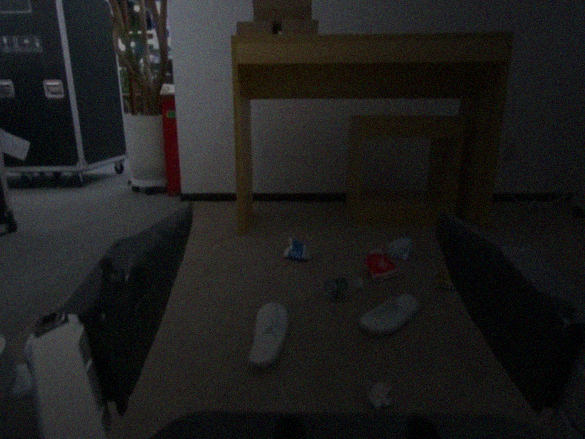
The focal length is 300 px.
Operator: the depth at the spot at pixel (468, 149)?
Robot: 1.70 m.
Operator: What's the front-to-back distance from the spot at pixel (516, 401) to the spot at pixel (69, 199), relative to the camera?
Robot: 1.58 m.
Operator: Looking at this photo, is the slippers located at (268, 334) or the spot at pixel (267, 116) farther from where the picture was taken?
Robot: The spot at pixel (267, 116).
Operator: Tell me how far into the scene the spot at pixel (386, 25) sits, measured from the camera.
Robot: 1.96 m.
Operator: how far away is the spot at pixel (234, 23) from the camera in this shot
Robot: 2.01 m.
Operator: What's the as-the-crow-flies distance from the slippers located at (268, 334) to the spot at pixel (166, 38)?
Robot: 2.02 m.
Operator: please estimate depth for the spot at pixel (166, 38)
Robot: 2.20 m.
